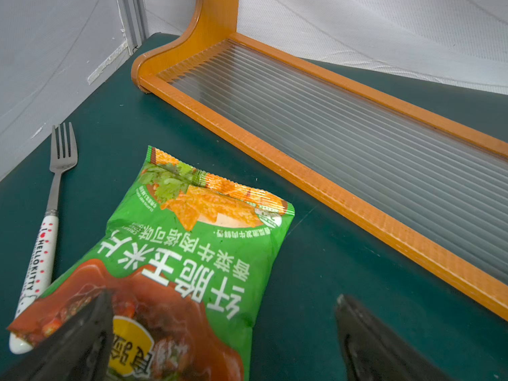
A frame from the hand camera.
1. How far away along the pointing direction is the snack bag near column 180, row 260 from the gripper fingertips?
Around 0.030 meters.
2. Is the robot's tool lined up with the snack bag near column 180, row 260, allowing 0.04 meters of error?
Yes.
